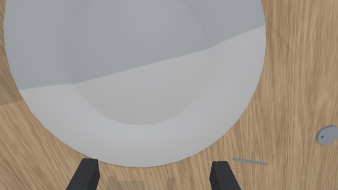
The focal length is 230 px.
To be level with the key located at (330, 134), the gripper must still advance 5.0 inches.
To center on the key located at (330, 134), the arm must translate right.
